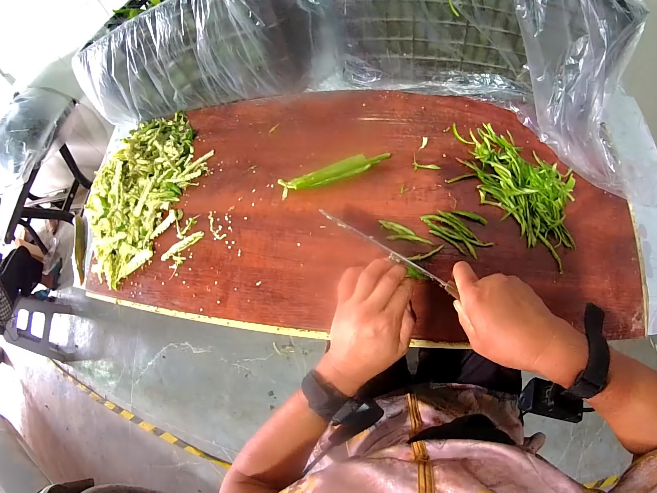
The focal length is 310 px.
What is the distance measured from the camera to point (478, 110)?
422mm

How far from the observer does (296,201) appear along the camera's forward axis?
1.401 ft

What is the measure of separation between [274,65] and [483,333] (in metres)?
0.49

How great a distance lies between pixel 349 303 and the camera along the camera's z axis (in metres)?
0.33

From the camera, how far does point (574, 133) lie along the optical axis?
11.87 inches

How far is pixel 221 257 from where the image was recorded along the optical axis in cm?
42.2

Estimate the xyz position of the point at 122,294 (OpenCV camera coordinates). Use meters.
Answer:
(-0.359, 0.075, 0.441)

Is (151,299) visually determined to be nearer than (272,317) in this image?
No

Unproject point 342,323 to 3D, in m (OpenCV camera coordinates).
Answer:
(0.015, 0.085, 0.333)

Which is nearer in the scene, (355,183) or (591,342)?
(591,342)

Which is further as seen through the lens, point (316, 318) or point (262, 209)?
point (262, 209)

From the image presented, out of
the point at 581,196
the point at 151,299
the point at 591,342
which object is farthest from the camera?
the point at 151,299

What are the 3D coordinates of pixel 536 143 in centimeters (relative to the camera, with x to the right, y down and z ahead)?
(31.9, -16.9, 38.3)

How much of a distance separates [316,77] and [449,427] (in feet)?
1.90

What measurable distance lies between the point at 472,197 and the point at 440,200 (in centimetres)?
4.6

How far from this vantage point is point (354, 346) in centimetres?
31.1

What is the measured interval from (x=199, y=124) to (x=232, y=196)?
0.21 m

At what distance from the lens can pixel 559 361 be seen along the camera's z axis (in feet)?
0.57

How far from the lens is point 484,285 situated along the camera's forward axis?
0.784 ft

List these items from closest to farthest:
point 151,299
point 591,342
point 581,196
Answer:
point 591,342, point 581,196, point 151,299

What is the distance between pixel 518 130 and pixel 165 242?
23.23 inches

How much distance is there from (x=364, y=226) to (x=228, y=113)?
351 millimetres

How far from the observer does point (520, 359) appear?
198 millimetres
